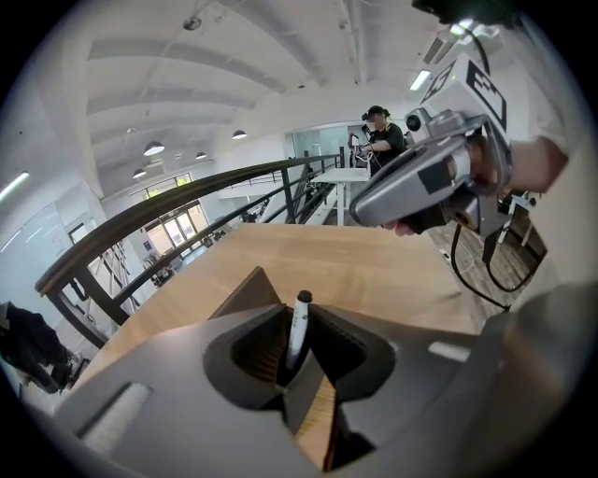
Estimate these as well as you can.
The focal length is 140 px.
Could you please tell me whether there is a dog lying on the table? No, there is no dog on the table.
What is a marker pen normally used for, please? A marker pen is normally used for writing or drawing.
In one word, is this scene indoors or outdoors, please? Indoors
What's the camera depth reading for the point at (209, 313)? The depth at the point at (209, 313) is 260 mm.
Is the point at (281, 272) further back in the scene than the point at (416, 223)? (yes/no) Yes.
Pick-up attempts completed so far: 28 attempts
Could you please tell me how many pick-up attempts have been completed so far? So far, 28 pick-up attempts have been completed.
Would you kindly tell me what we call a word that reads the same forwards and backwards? A palindrome
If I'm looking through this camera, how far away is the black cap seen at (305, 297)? The distance from the camera to the black cap seen at (305, 297) is 103 mm.
